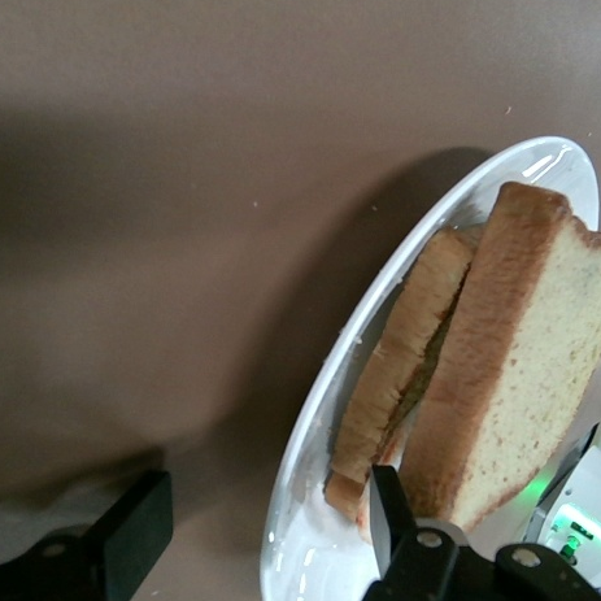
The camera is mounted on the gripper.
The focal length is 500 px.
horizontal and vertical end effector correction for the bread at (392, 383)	right 4 cm, then up 3 cm
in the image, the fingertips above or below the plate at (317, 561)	above
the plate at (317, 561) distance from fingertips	6 cm
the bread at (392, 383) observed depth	16 cm
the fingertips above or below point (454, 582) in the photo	above
